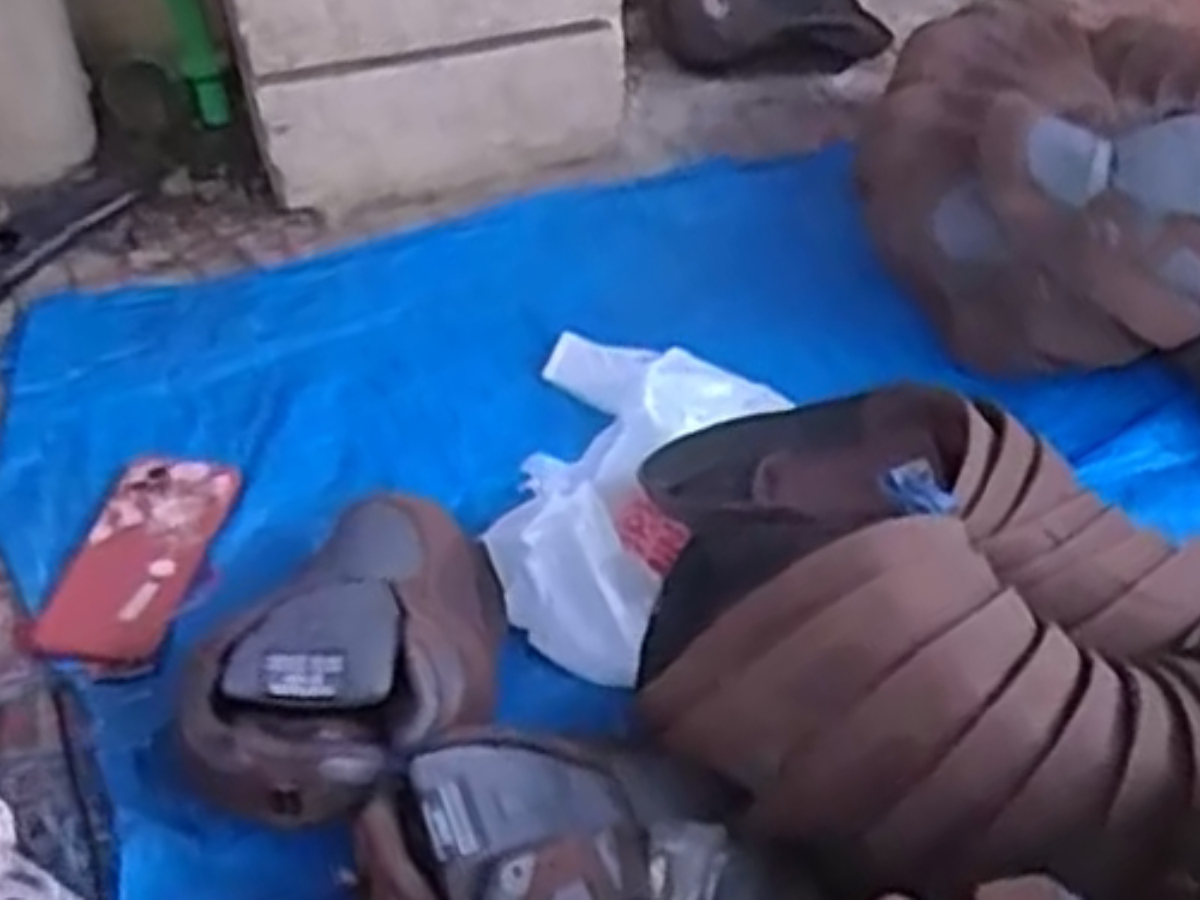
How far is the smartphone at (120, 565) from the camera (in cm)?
95.5
